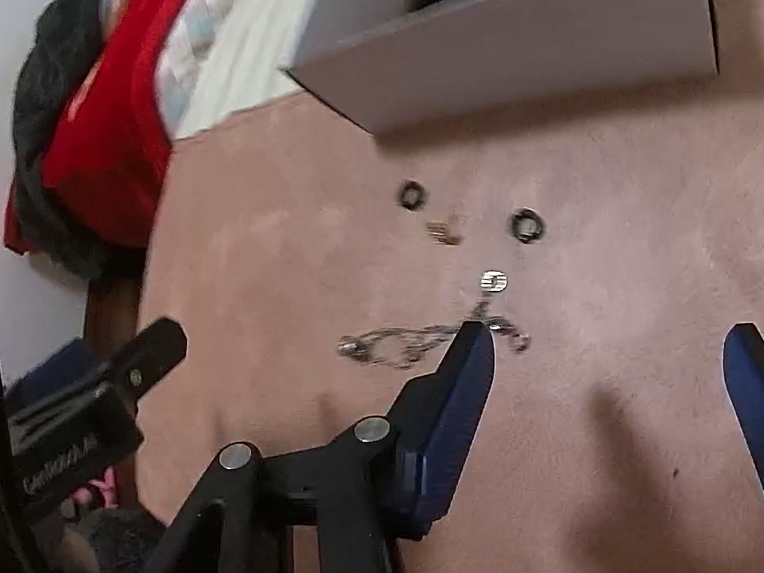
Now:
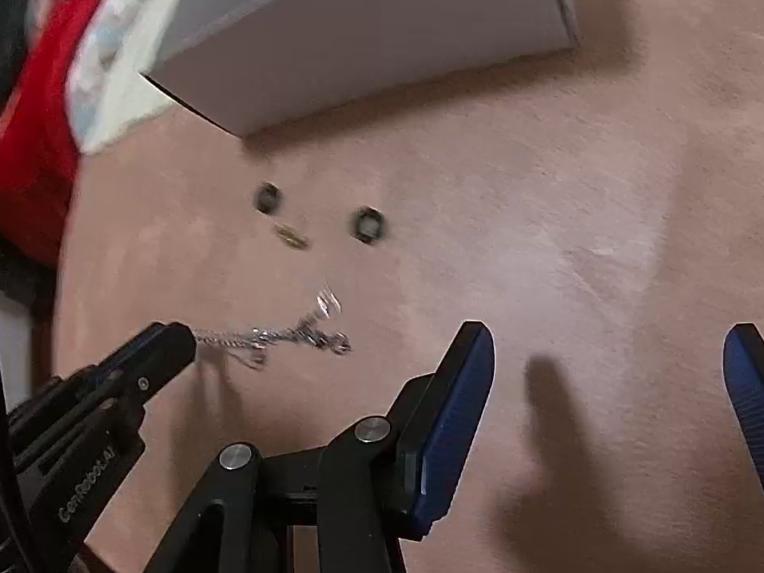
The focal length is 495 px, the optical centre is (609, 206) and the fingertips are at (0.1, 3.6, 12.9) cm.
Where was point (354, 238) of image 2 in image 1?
[512, 237]
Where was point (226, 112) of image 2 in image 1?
[368, 111]
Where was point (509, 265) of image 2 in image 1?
[666, 267]
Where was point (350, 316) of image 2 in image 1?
[511, 309]
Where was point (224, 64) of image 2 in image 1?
[381, 67]
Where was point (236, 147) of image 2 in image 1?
[370, 144]
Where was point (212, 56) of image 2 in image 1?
[368, 58]
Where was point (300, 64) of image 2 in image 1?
[460, 72]
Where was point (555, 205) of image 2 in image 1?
[707, 215]
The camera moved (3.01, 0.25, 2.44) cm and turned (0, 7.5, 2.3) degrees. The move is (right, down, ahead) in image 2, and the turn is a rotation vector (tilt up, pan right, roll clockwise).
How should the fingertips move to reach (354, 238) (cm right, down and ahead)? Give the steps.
In image 1: (512, 237)
Lens distortion: too large to triangulate
Depth by eye: about 16.6 cm
Right of the camera: about -9.4 cm
Down from the camera: about 1.2 cm
Offset = (right, down, depth) - fingertips = (-9.4, 1.2, 16.6) - (0.1, 3.6, 12.9) = (-9.5, -2.4, 3.7) cm
Is that point where the fingertips would close? no
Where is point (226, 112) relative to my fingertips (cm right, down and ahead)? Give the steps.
In image 1: (368, 111)
Lens distortion: too large to triangulate
Depth by eye: about 17.3 cm
Right of the camera: about -17.5 cm
Down from the camera: about -4.3 cm
Offset = (right, down, depth) - fingertips = (-17.5, -4.3, 17.3) - (0.1, 3.6, 12.9) = (-17.6, -7.9, 4.4) cm
Is that point where the fingertips would close? no
